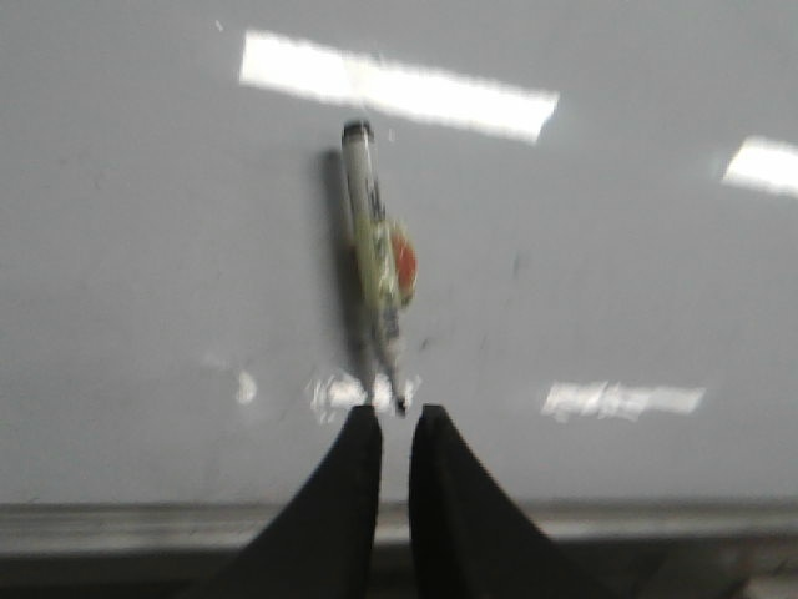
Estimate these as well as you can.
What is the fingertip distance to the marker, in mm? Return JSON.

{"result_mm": 160}

